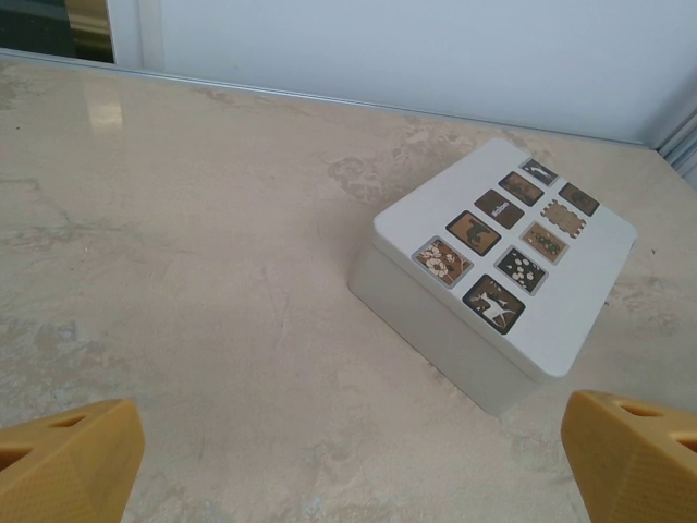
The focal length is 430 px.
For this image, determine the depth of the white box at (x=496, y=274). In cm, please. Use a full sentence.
The estimated depth of the white box at (x=496, y=274) from the camera is 33 cm.
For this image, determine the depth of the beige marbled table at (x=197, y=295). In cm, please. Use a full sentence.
The estimated depth of the beige marbled table at (x=197, y=295) from the camera is 35 cm.
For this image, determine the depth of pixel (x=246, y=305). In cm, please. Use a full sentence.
The estimated depth of pixel (x=246, y=305) from the camera is 35 cm.
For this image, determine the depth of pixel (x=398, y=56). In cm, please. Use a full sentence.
The estimated depth of pixel (x=398, y=56) from the camera is 65 cm.
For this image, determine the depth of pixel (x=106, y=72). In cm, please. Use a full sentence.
The estimated depth of pixel (x=106, y=72) from the camera is 50 cm.
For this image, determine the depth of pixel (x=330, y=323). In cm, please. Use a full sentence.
The estimated depth of pixel (x=330, y=323) from the camera is 36 cm.
